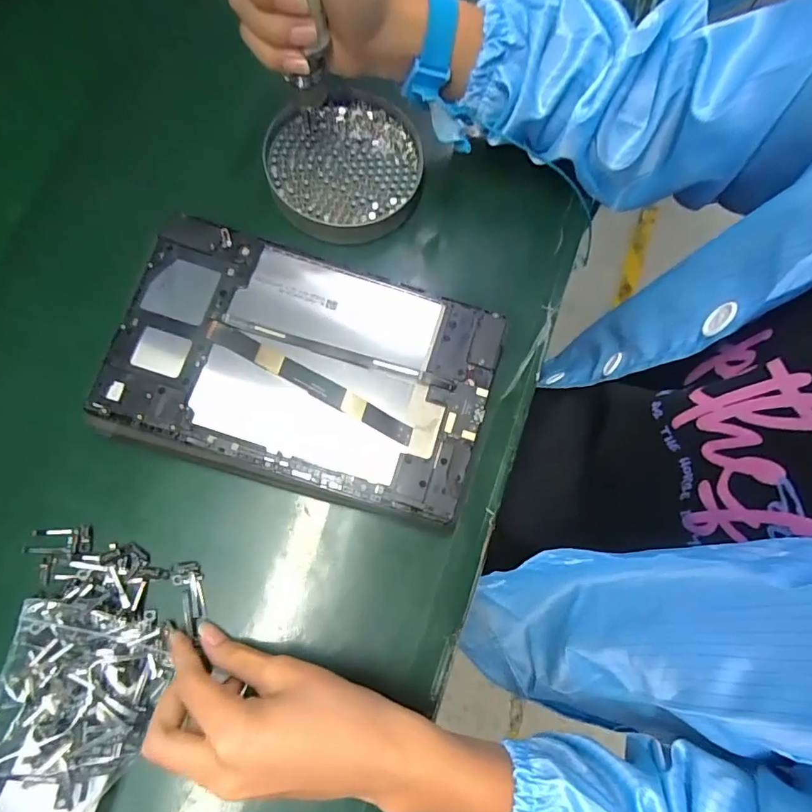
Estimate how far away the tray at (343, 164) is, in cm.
37.1
